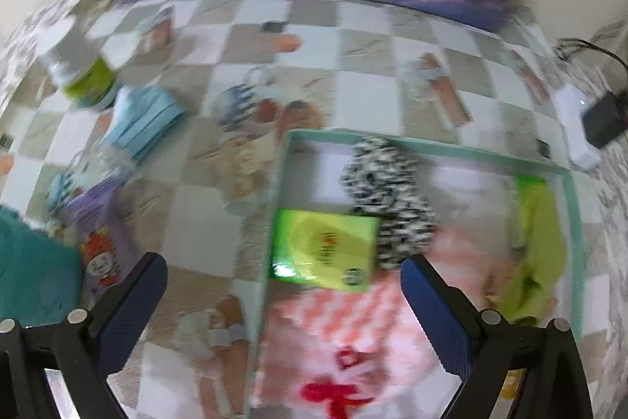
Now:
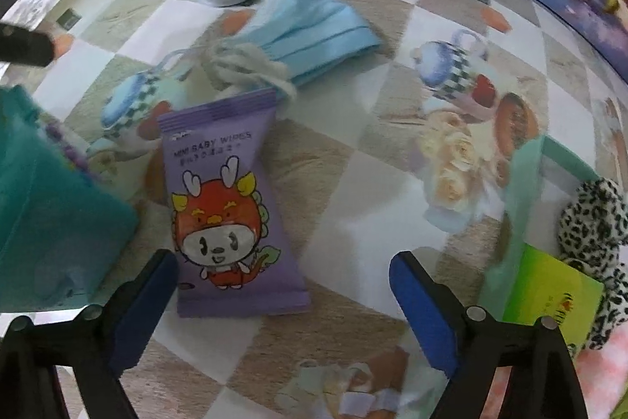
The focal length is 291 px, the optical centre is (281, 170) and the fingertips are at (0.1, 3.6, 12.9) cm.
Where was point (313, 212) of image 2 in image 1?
[161, 227]
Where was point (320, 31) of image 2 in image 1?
[145, 120]
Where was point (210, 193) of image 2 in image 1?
[92, 239]
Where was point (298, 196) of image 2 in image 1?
[152, 220]
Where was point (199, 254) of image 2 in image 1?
[94, 271]
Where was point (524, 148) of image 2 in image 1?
[286, 144]
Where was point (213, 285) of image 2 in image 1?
[104, 286]
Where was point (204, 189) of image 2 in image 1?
[90, 237]
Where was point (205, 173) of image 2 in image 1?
[89, 229]
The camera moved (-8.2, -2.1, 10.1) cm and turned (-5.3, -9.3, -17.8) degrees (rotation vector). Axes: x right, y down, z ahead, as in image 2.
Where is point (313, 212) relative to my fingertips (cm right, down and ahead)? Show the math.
Match in image 1: (161, 227)
Lens distortion: too large to triangulate
Estimated depth ≈ 13.5 cm
Right of the camera = (x - centre x) × depth / focal length = (313 - 281) × 13.5 / 291 = 1.5 cm
Down from the camera = (y - centre y) × depth / focal length = (212 - 170) × 13.5 / 291 = 1.9 cm
From the fingertips = (right, down, depth) - fingertips = (1.5, 1.9, 13.5) - (0.1, 3.6, 12.9) = (1.4, -1.7, 0.6) cm
Between the fingers? maybe
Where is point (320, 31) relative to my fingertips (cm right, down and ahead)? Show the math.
Match in image 1: (145, 120)
Lens distortion: too large to triangulate
Estimated depth ≈ 14.8 cm
Right of the camera ≈ 2.2 cm
Down from the camera ≈ -7.8 cm
From the fingertips = (right, down, depth) - fingertips = (2.2, -7.8, 14.8) - (0.1, 3.6, 12.9) = (2.1, -11.4, 1.9) cm
Between the fingers? no
